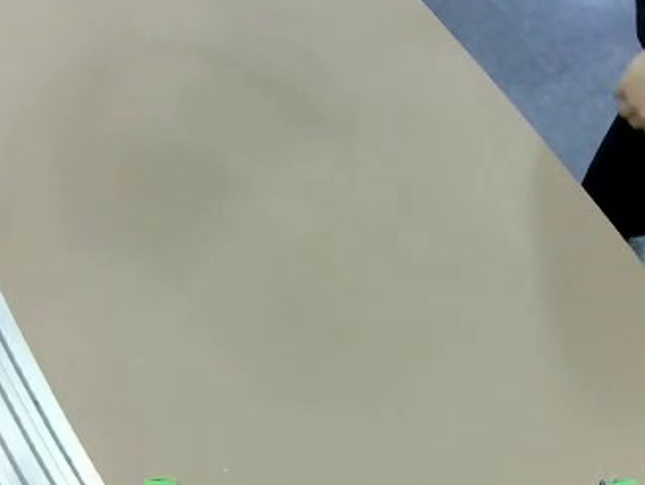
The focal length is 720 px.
Input: Estimate depth: the point at (x=448, y=359). (in centimeters)
Output: The depth is 68.8 cm.
Input: Give me the depth of the point at (x=442, y=204). (in centimeters)
Output: Depth: 75.7 cm.
Input: Which has more distance from the camera: the point at (x=600, y=349) or the point at (x=628, y=52)?
Output: The point at (x=628, y=52) sits farther back.
Input: Camera distance of the point at (x=533, y=462), in centimeters?
Output: I'd estimate 65.0 cm.
Input: Camera distance of the point at (x=34, y=284), in centimeters?
Output: Maybe 69.5 cm.
Input: So how far away from us is the point at (x=614, y=434) in this picture, in centimeters?
Output: 66.5 cm, roughly.
